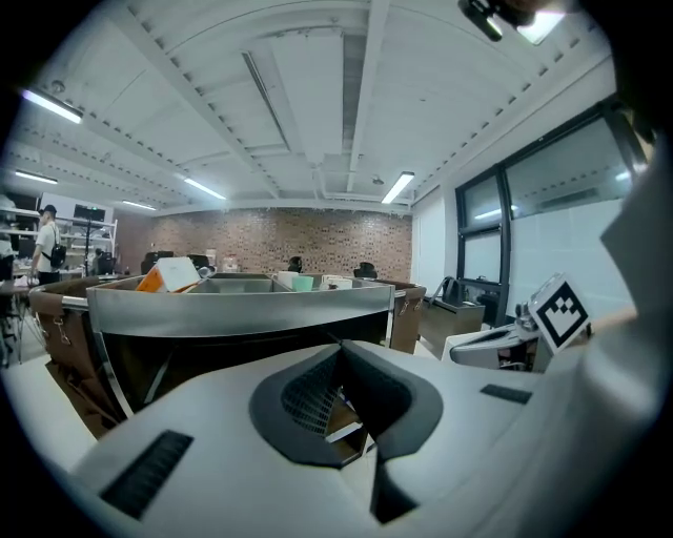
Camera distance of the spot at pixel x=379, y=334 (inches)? Seen from the camera, the spot at pixel x=379, y=334 lies at a depth of 20.7 in.
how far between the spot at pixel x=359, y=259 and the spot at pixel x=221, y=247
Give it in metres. Taking depth into account, the spot at pixel x=359, y=259 and the spot at pixel x=221, y=247 are 3.648 m apart.
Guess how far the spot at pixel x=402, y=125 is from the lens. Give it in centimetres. Along the camera's viewing axis, the spot at pixel x=402, y=125 is 153.9 cm out.
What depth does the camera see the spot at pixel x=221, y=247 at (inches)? The range from the camera to the spot at pixel x=221, y=247 is 143.7 in.
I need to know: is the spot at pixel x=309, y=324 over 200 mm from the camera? yes
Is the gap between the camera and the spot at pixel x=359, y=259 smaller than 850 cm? yes
